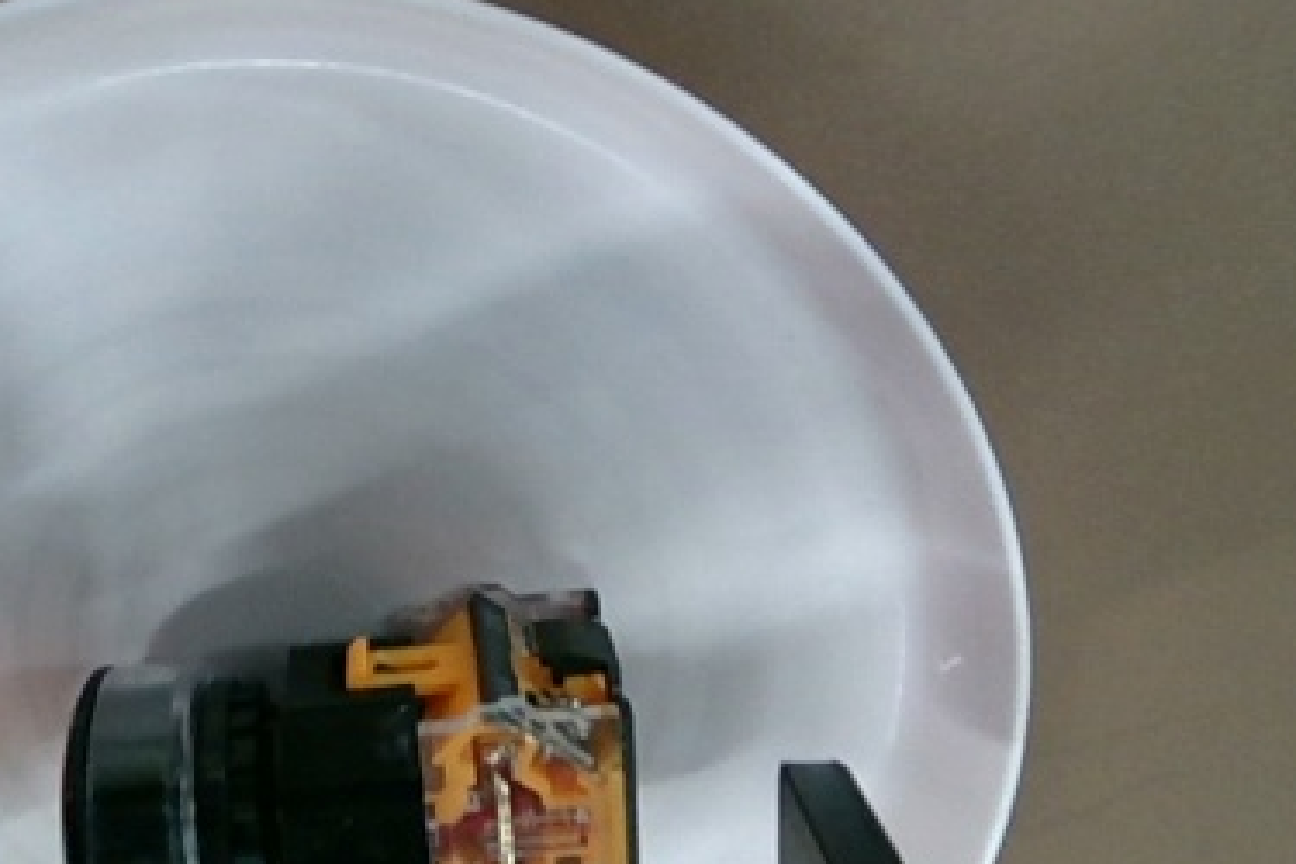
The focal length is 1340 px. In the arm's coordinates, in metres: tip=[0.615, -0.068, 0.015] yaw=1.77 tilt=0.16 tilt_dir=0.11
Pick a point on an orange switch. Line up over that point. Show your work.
Orange switch: pixel (361, 817)
Where the gripper would land: (382, 789)
Gap right in the image: about -0.002 m
Gap up in the image: about -0.001 m
Image right, in the arm's axes = (cos(yaw), sin(yaw)) = (cos(1.77), sin(1.77)) = (-0.198, 0.980)
Image up, in the arm's axes = (-sin(yaw), cos(yaw)) = (-0.980, -0.198)
Move = gap right * image right + gap up * image up = -0.002 * (-0.198, 0.980) + (-0.001) * (-0.980, -0.198) = (0.001, -0.002) m
New position = tip + move = (0.615, -0.068) + (0.001, -0.002) = (0.616, -0.070) m
Length of the move = sqrt(0.001^2 + (-0.002)^2) = 0.002 m
Already lined up (within 0.02 m)? 0.002 < 0.02, so yes
